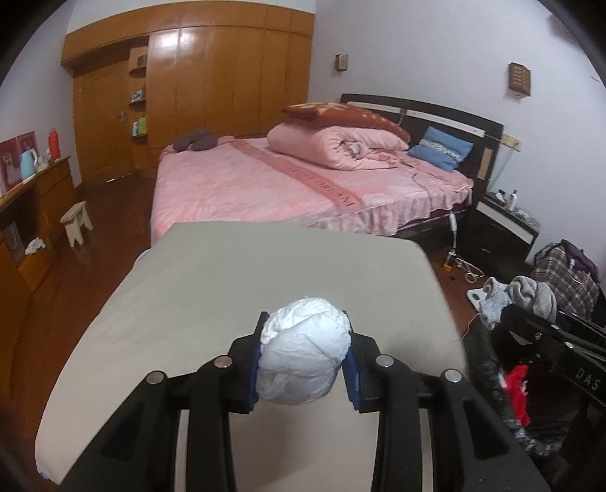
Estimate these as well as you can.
(1) Do you have the beige table in sight?
Solution: Yes.
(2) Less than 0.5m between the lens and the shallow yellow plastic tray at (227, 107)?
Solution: Not in this picture.
